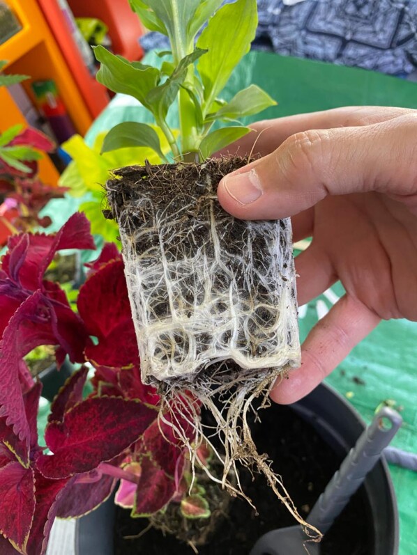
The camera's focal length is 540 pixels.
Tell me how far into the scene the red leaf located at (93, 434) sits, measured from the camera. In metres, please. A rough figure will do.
0.26 metres

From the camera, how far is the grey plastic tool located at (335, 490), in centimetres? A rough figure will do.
30 centimetres

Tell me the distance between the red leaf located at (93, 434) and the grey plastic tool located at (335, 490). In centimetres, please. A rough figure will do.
14 centimetres

